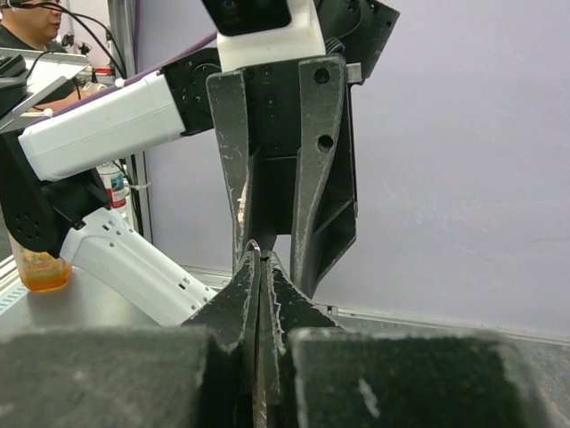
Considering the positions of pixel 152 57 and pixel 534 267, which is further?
pixel 534 267

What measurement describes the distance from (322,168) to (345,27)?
0.385 ft

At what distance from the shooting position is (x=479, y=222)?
26.02 inches

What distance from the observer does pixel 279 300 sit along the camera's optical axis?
9.5 centimetres

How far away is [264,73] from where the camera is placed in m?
0.198

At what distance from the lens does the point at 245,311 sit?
0.288ft

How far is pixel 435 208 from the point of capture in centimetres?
66.1

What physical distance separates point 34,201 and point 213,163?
1.147ft

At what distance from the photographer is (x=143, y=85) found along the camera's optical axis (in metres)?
0.297

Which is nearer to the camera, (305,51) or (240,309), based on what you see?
(240,309)

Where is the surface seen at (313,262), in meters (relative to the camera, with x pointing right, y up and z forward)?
(0.014, -0.023, 0.186)

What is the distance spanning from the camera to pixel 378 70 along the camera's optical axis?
0.584 m

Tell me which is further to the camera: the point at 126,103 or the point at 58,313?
the point at 58,313

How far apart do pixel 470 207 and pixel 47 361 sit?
703 mm

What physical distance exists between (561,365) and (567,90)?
407mm

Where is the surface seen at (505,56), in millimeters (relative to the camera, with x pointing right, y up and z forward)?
(311, 222, 557)

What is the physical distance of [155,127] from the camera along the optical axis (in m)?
0.311

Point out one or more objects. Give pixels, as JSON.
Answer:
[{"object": "thin wire ring", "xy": [254, 246]}]
